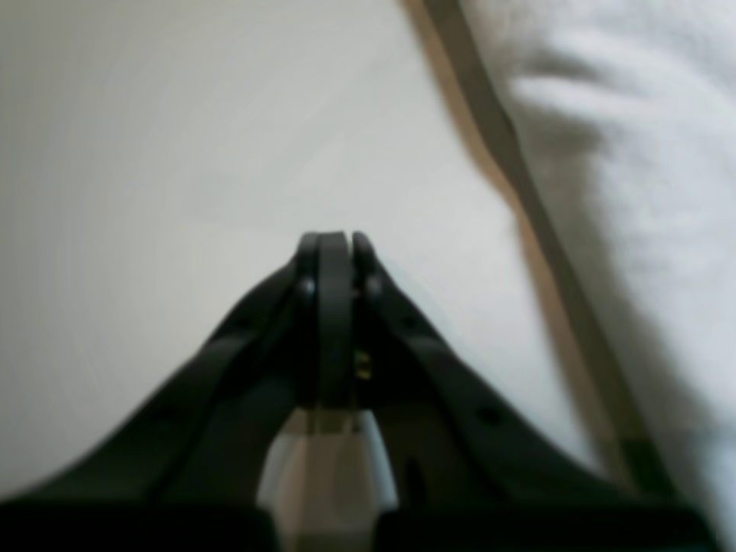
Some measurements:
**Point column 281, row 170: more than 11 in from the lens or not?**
Nope.

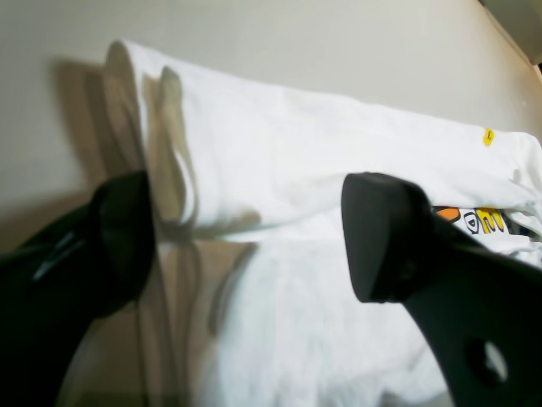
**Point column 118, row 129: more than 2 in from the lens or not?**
Yep.

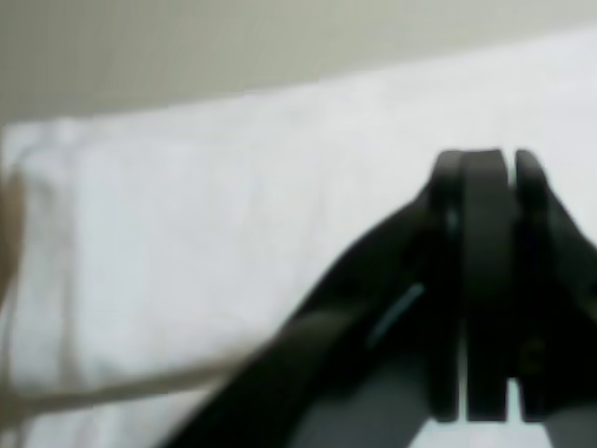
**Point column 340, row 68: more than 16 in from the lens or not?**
Nope.

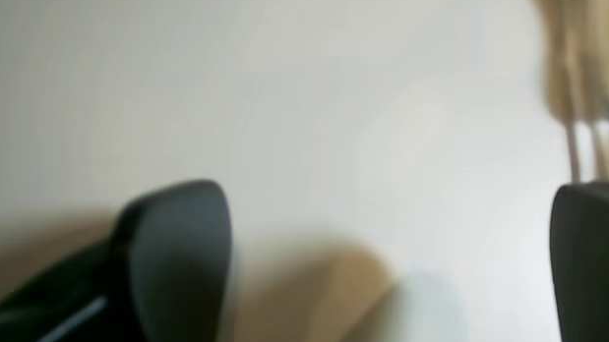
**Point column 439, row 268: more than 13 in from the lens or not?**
Nope.

